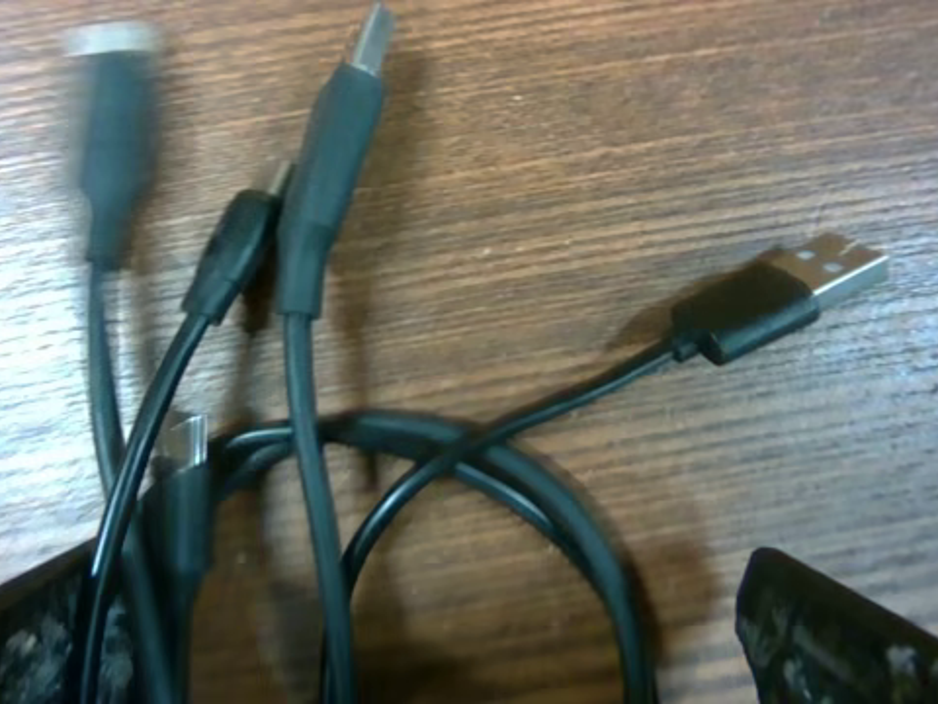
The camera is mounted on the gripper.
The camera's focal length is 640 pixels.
on the wrist cam picture how far up or down is the USB plug @ x=770, y=296 from where the fingers aim
Report lengths in cm. 3.6 cm up in the tool frame.
If I wanted my jaws lined up with the USB plug @ x=770, y=296, how far would I slide sideways, in cm? 5.4 cm right.
How much does the wrist need to advance for the fingertips to be even with the USB plug @ x=770, y=296, in cm? Roughly 2.5 cm.
